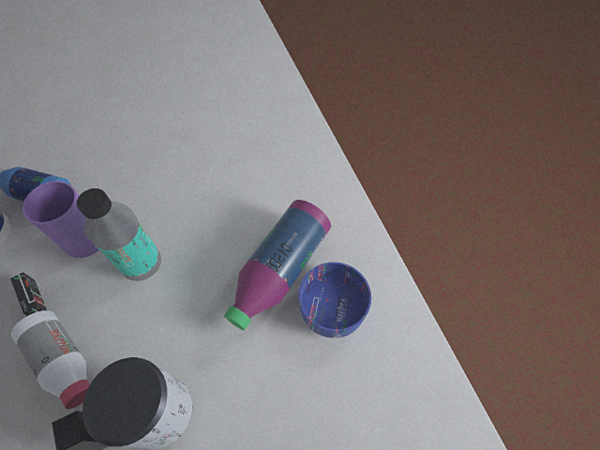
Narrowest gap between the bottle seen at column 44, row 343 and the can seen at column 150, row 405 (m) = 0.04 metres
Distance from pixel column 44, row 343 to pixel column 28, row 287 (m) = 0.09 metres
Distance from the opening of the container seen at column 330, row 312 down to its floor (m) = 0.03 metres
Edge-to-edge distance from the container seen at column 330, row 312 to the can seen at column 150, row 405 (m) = 0.15 metres
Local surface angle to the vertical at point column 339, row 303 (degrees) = 90°
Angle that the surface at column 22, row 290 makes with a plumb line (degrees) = 89°
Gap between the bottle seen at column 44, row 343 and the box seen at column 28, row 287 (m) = 0.02 metres
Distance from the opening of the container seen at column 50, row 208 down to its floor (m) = 0.09 metres
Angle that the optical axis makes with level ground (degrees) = 60°
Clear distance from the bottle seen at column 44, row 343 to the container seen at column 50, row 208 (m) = 0.08 metres
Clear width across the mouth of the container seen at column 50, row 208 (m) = 0.06 metres
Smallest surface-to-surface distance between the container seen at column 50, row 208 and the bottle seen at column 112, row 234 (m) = 0.03 metres
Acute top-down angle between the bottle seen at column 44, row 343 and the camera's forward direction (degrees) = 44°
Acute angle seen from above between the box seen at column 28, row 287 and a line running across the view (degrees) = 55°
